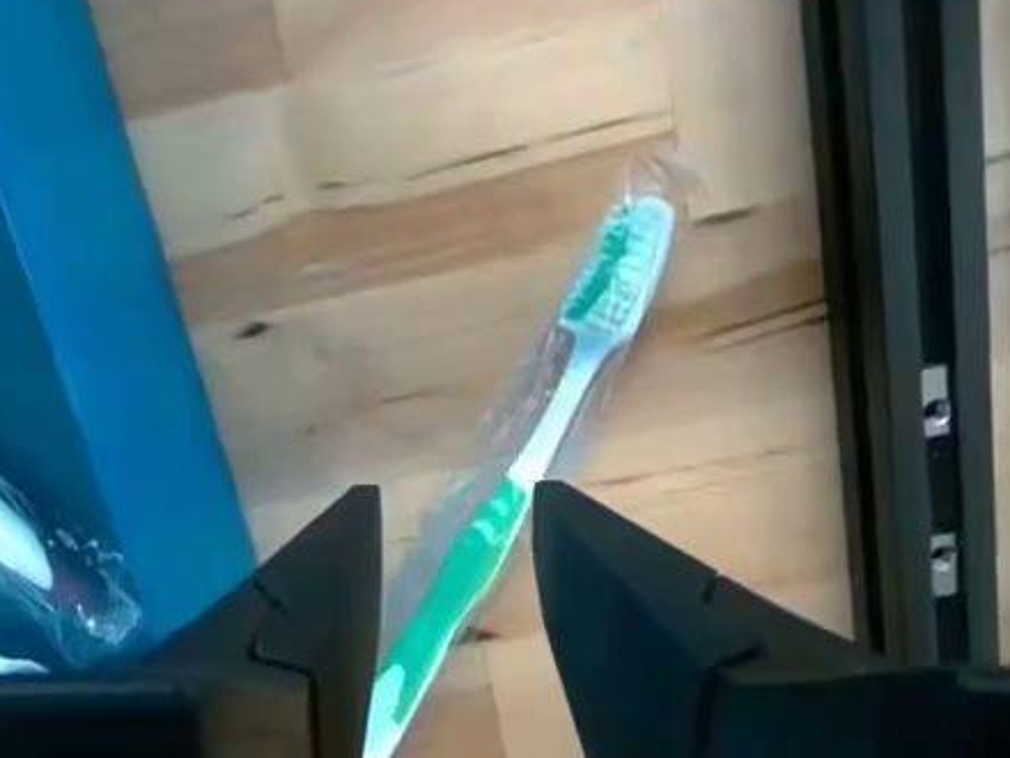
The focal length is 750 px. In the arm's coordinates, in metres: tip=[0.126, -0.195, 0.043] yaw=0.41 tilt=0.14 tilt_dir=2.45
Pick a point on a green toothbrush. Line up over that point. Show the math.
Green toothbrush: pixel (533, 465)
Going straight down, the gripper lands at: (462, 407)
Error right in the image ≈ 0.015 m
Error up in the image ≈ -0.012 m
Image right, in the arm's axes = (cos(yaw), sin(yaw)) = (cos(0.41), sin(0.41)) = (0.917, 0.399)
Image up, in the arm's axes = (-sin(yaw), cos(yaw)) = (-0.399, 0.917)
Move = error right × image right + error up × image up = 0.015 × (0.917, 0.399) + (-0.012) × (-0.399, 0.917) = (0.019, -0.005) m
Target = tip + move = (0.126, -0.195) + (0.019, -0.005) = (0.145, -0.200) m
Length of the move = √(0.019² + (-0.005)²) = 0.01965 m
Lined up already (within 0.02 m)? 0.01965 < 0.02, so yes
